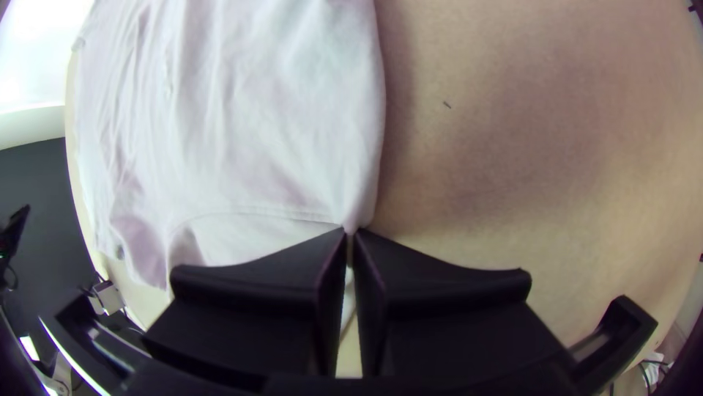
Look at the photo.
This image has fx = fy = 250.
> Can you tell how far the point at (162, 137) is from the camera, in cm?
14.9 centimetres
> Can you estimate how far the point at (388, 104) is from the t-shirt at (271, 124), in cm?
5.6 centimetres
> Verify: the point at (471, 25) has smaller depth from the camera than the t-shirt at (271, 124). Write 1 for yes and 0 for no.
1
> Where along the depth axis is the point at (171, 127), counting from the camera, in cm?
14.2 centimetres
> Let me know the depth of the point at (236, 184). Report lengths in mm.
127 millimetres
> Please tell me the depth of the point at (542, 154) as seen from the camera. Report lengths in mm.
83 millimetres
